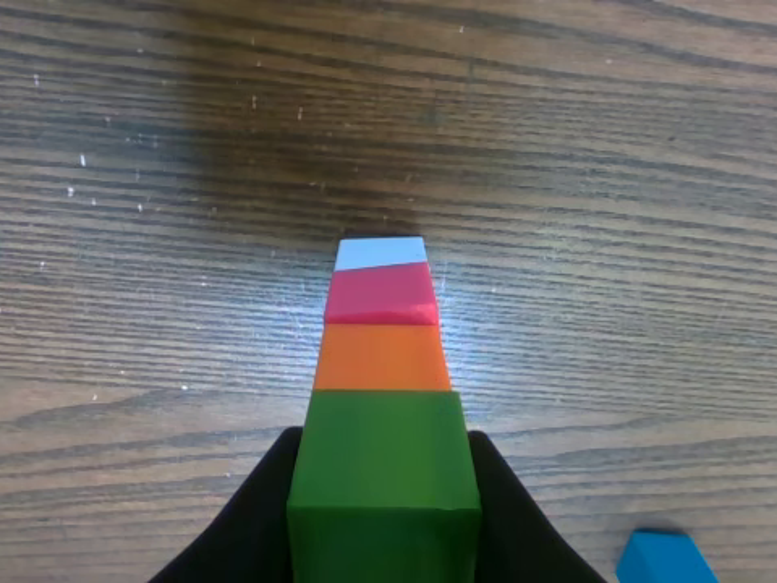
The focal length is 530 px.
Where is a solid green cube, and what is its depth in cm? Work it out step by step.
Location: (386, 501)
Opposite edges: (292, 486), (475, 486)
Size in the image = 475 − 292 = 183 px
Actual size ≈ 2.6 cm
Depth = focal length × actual size / size in the image = 530 × 2.6 / 183 = 7.5 cm
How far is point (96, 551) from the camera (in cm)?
21.9
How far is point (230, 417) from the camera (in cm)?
19.2
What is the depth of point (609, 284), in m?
0.17
